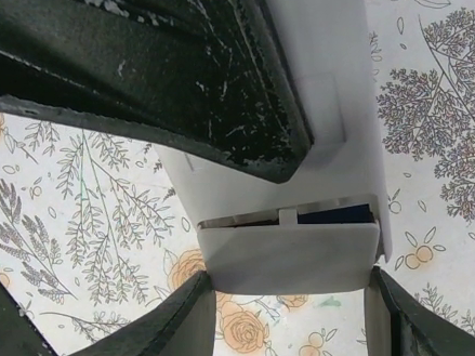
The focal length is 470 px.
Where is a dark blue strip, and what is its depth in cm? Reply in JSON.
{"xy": [333, 215], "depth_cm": 12.3}
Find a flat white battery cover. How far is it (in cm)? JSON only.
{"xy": [291, 255], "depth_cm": 13.0}
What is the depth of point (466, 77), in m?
0.25
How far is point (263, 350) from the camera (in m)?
0.29
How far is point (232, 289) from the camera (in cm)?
14.0
